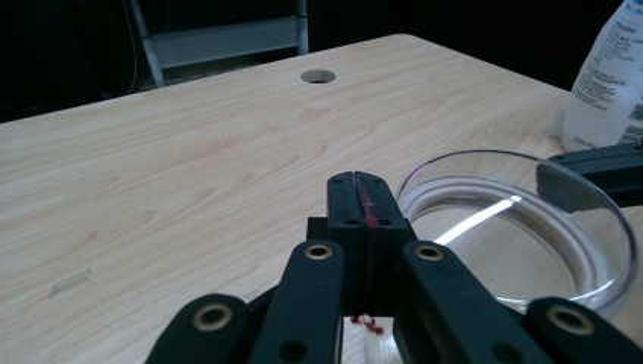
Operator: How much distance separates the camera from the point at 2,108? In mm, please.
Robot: 1331 mm
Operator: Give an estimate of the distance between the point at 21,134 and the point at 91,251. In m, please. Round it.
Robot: 0.22 m
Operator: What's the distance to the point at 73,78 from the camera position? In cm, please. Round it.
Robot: 126 cm
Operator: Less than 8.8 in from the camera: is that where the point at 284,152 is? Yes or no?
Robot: no
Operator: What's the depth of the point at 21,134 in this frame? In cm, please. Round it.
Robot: 35 cm
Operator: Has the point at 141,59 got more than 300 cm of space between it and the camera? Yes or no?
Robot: no
